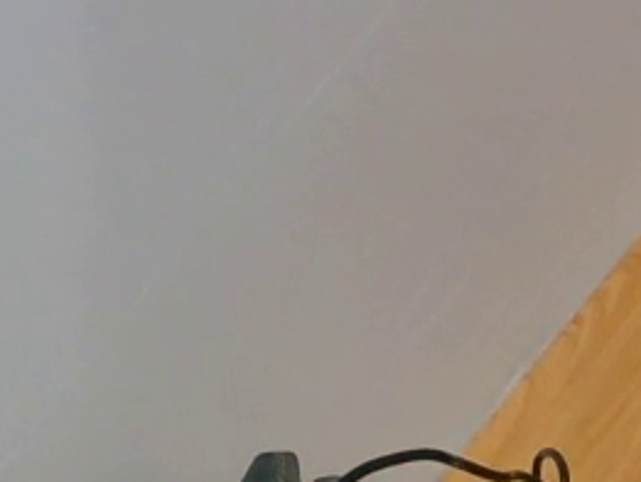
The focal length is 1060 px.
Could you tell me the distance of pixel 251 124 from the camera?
1.745 feet

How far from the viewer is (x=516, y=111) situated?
607 millimetres

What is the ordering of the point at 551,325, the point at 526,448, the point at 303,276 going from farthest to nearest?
the point at 551,325 > the point at 526,448 > the point at 303,276

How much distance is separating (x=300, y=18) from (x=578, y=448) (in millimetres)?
281

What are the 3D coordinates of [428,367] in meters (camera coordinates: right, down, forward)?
(0.064, 0.075, 0.623)

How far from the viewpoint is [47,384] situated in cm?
51.5

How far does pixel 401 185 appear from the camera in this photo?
0.582 m

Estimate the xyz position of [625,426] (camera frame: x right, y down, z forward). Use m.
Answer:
(0.170, 0.104, 0.586)

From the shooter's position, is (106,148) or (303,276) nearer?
(106,148)

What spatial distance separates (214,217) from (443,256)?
5.68 inches

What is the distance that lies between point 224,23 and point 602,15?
0.231m

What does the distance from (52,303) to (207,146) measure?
0.106 metres

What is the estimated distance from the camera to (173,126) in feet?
1.686

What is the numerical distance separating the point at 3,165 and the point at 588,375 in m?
0.354

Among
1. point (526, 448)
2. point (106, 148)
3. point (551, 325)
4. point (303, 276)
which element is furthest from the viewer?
point (551, 325)

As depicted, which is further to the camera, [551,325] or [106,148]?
[551,325]

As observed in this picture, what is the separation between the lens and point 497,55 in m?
0.591

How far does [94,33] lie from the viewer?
1.591ft

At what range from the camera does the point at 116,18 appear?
0.488m

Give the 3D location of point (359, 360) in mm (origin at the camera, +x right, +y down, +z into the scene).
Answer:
(22, 68, 600)

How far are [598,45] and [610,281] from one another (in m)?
0.144

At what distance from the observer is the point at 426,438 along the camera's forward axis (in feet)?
2.090
